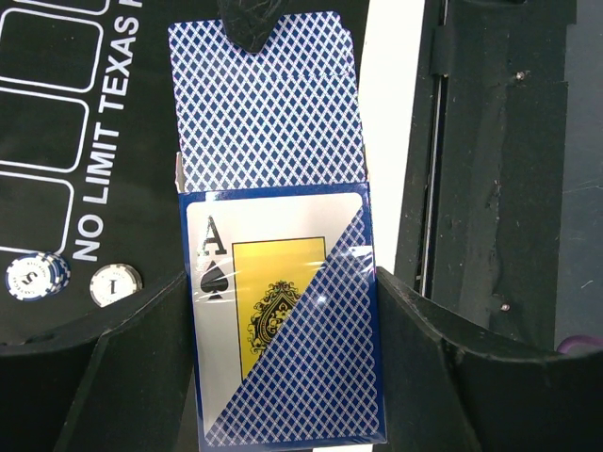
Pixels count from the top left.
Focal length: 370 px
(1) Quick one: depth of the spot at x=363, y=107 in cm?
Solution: Looking through the camera, the spot at x=363, y=107 is about 37.4 cm away.
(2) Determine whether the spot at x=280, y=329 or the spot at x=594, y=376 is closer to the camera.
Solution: Comparing the spot at x=280, y=329 with the spot at x=594, y=376, the nearer to the camera is the spot at x=594, y=376.
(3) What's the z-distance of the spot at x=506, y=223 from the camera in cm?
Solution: Looking through the camera, the spot at x=506, y=223 is about 37.7 cm away.
